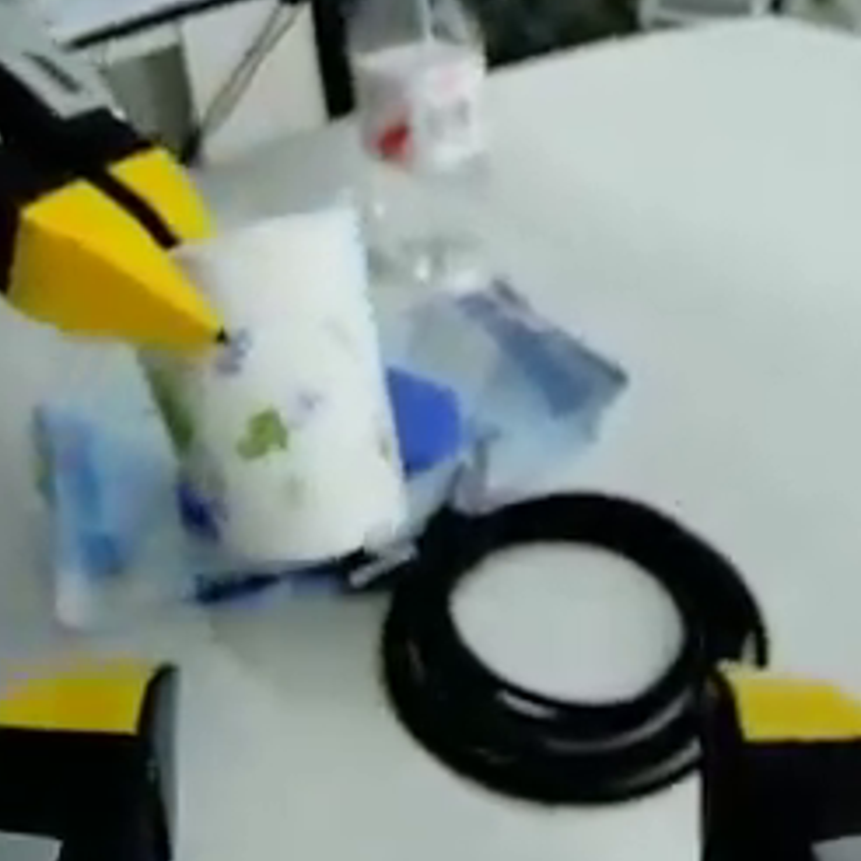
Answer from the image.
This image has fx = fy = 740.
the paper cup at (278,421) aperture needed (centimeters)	5.4
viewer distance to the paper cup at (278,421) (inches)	6.5
